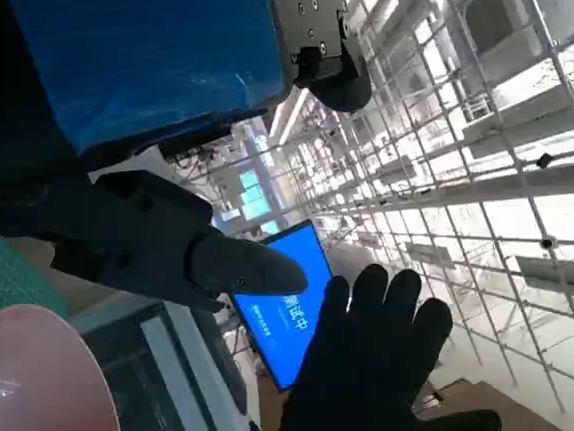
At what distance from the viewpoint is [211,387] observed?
1109mm

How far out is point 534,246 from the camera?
10.519 feet

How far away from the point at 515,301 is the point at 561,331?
44.2 centimetres

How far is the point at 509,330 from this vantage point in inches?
151.07

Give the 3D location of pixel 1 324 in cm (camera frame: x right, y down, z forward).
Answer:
(-21.5, 8.2, 29.7)

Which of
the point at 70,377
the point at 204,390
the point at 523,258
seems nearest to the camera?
the point at 70,377

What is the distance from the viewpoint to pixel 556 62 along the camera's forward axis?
2.330 meters

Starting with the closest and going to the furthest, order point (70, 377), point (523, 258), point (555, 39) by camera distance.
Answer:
1. point (70, 377)
2. point (555, 39)
3. point (523, 258)

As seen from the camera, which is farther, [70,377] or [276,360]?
[276,360]

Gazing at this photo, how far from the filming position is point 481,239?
3.774 metres

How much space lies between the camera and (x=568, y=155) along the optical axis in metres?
2.522

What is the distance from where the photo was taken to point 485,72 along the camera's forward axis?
2.913 m

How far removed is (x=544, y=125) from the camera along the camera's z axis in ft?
8.604

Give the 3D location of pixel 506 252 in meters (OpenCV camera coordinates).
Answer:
(2.008, 0.334, 3.543)

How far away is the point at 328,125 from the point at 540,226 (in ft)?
10.218

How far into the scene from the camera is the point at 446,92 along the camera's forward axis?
11.377 ft

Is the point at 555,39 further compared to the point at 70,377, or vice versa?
the point at 555,39

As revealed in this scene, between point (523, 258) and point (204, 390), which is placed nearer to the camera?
point (204, 390)

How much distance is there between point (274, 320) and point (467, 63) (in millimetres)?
2765

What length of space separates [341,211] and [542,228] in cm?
282.8

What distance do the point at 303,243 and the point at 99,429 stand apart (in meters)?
0.960

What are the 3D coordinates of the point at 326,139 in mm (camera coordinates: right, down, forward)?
(544, -1049, 5429)

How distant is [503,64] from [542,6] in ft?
1.551
